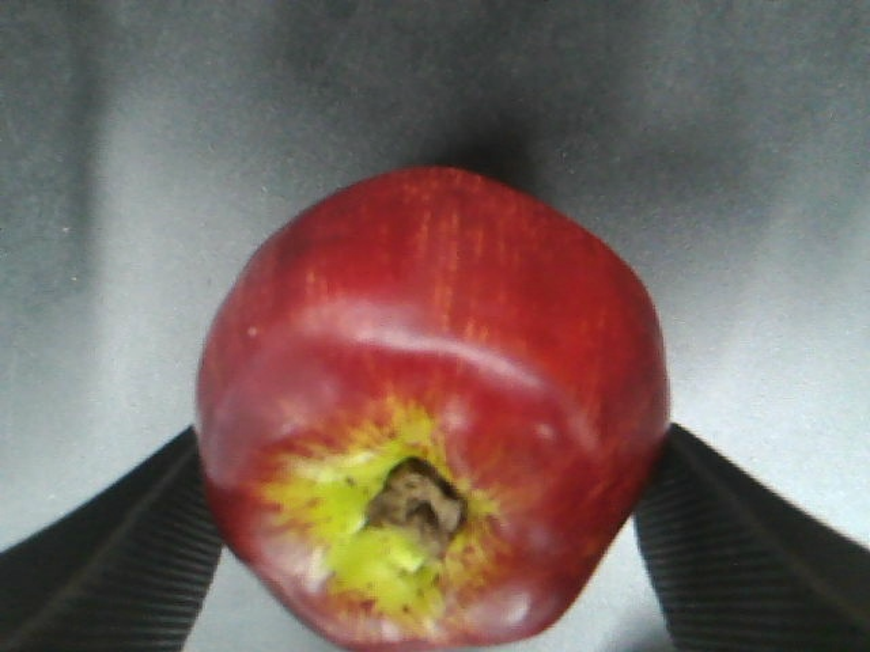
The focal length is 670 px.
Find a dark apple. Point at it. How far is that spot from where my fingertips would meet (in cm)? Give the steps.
Where the fingertips would meet: at (440, 471), depth ~ 12.0 cm
Dark apple: at (432, 386), depth ~ 8.5 cm
Ahead = object depth - fingertip depth = 8.5 - 12.0 = -3.5 cm
Right of the fingertips ~ -0.1 cm
Down from the fingertips ~ -2.0 cm
Total distance = sqrt(ahead**2 + right**2 + down**2) = sqrt((-3.5)**2 + (-0.1)**2 + (-2.0)**2) = 4.0 cm
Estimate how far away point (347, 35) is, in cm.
14.3
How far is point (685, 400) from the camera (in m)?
0.157
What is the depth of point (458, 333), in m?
0.085
